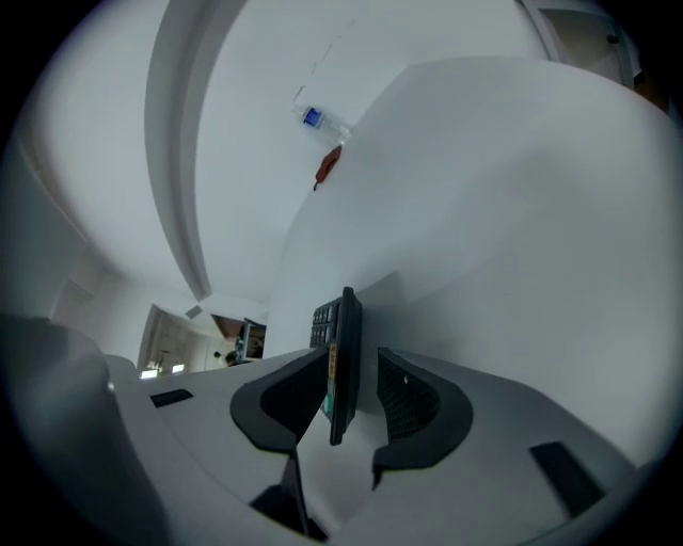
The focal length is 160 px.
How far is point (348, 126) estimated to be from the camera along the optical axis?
43.5 cm

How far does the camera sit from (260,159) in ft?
1.705

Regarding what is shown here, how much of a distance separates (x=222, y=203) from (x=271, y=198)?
0.867 ft

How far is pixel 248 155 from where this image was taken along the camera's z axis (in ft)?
1.624

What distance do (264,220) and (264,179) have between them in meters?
0.224

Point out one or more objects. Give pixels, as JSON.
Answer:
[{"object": "clear bottle", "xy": [319, 121]}]

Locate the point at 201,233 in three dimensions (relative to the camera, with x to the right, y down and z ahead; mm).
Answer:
(-851, -230, 774)

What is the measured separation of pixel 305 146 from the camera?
1.644 ft

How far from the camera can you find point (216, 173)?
52.7 centimetres

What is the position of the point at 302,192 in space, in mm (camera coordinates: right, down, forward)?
(-177, -348, 661)

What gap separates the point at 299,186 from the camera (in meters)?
0.635

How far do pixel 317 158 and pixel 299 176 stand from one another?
0.108 metres

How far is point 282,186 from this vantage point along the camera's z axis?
0.626m

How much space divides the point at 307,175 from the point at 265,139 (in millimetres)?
217

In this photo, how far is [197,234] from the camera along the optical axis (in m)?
0.775
